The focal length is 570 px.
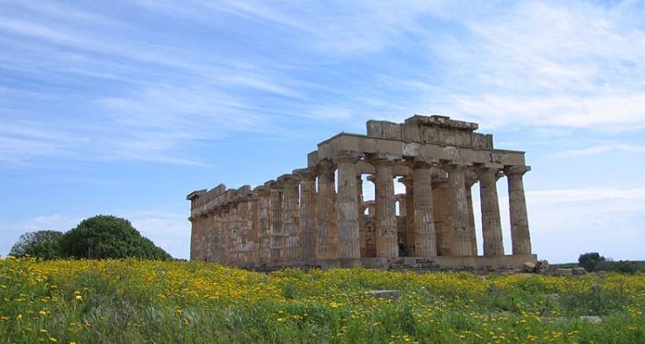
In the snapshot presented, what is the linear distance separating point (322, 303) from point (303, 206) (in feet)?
68.4

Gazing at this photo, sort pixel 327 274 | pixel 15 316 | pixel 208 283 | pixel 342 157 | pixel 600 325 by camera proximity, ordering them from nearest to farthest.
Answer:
1. pixel 15 316
2. pixel 600 325
3. pixel 208 283
4. pixel 327 274
5. pixel 342 157

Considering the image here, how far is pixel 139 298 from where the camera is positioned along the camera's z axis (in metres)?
10.5

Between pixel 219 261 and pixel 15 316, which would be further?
pixel 219 261

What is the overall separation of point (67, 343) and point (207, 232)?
4606 cm

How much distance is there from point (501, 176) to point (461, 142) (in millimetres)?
4085

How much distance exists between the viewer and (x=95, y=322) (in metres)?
8.47

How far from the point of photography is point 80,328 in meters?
8.01

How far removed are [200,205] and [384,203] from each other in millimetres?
30332

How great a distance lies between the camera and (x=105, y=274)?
1178 centimetres

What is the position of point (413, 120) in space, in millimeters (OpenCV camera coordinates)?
(5015, -2806, 31153)

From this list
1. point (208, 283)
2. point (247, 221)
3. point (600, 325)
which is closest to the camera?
point (600, 325)

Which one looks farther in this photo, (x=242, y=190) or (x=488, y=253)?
(x=242, y=190)

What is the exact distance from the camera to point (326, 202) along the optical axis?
30.4 meters

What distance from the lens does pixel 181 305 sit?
1061 cm

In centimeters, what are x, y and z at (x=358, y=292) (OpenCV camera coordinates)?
(94, 312, 1471)

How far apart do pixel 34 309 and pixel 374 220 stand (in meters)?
32.1

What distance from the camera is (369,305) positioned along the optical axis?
12.4 meters

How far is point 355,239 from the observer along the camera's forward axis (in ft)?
90.7

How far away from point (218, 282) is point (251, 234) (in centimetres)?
2731

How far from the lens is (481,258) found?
31541mm

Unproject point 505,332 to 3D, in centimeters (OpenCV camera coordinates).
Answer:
(327, 285, 1007)
